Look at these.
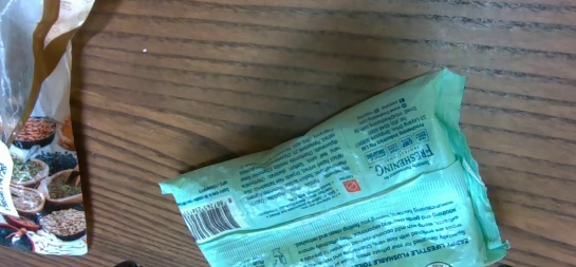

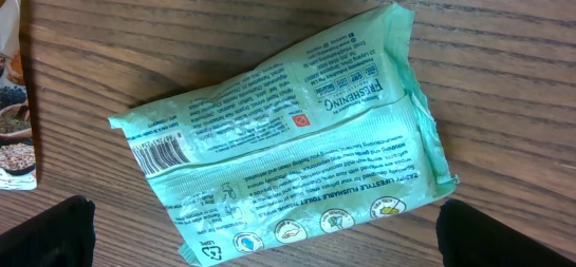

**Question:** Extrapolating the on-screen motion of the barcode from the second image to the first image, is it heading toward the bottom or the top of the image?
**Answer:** the bottom

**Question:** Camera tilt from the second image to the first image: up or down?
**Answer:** up

